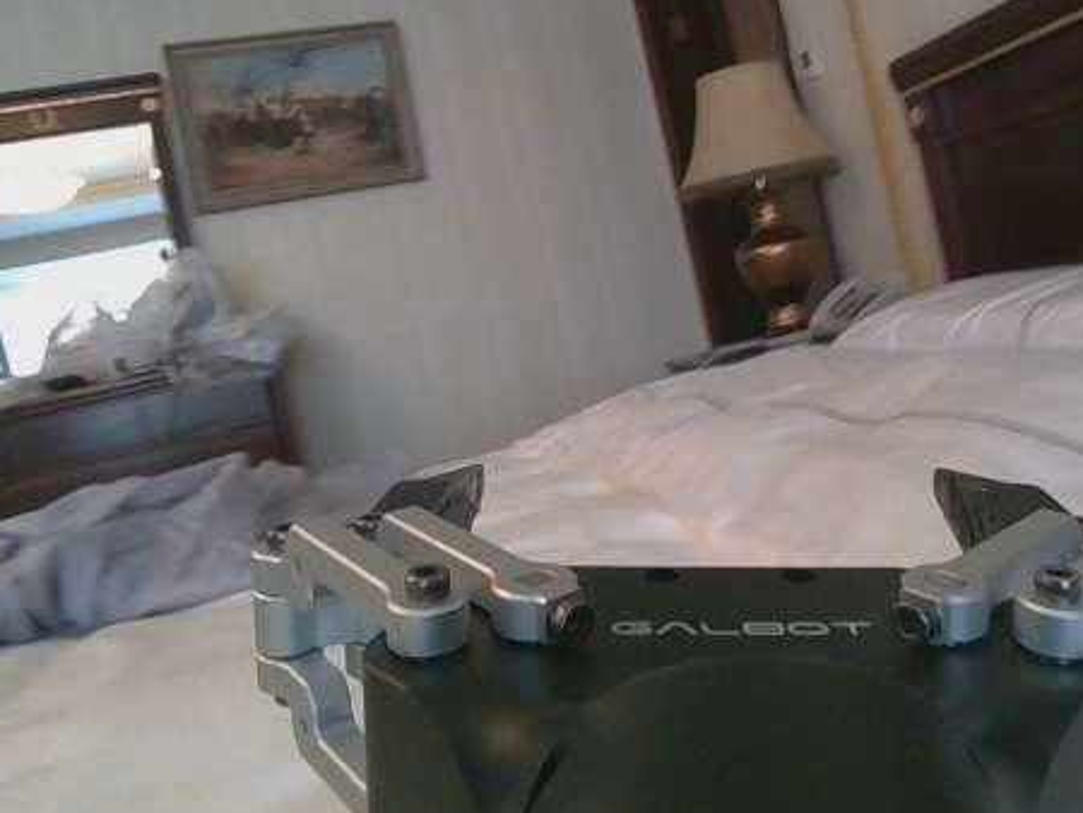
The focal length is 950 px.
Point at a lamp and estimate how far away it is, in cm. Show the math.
Pixel: (756, 140)
Endpoints: (743, 278), (775, 63)
Apparent size = √((775 − 743)² + (278 − 63)²) = 217 px
Physical size ≈ 57.5 cm
Distance = focal length × physical size / apparent size = 950 × 57.5 / 217 = 251.7 cm
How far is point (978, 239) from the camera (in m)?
2.025
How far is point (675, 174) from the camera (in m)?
3.831
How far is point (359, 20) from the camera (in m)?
3.542
